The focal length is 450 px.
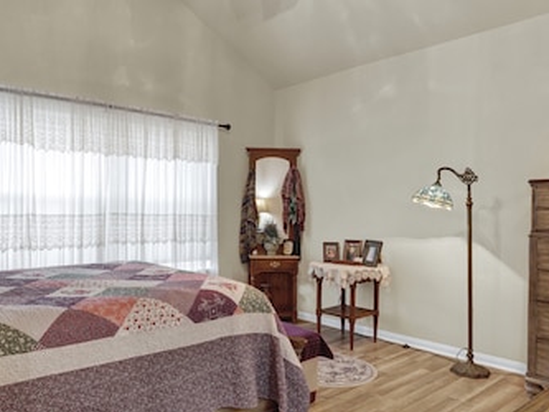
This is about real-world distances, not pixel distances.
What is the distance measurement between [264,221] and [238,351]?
2897 millimetres

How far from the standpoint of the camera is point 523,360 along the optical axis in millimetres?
3430

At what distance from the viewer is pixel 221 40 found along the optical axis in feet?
16.0

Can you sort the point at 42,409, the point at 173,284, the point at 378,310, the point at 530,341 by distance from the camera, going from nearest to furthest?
1. the point at 42,409
2. the point at 173,284
3. the point at 530,341
4. the point at 378,310

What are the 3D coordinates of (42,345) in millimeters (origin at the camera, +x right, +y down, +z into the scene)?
(-846, 507, 1600)

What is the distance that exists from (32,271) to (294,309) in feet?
8.73

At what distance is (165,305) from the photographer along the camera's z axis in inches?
78.3

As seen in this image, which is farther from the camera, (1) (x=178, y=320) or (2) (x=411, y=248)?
(2) (x=411, y=248)

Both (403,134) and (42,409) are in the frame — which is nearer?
(42,409)

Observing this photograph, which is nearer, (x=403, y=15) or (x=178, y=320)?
(x=178, y=320)

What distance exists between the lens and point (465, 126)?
12.5ft

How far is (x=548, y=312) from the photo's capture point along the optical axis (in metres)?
2.88

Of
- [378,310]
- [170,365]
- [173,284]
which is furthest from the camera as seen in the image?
[378,310]

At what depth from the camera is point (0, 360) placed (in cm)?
149

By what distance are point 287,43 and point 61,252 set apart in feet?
9.70

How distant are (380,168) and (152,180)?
2.21 m

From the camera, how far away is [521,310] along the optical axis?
135 inches

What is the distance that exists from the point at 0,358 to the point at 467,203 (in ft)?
10.7

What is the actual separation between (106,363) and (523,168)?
127 inches

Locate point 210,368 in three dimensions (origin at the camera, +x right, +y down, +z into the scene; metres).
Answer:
(-0.30, 0.74, 2.04)

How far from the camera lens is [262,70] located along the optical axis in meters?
5.14

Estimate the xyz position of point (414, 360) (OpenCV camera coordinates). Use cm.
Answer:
(115, 127, 373)

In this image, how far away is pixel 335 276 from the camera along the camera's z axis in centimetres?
402
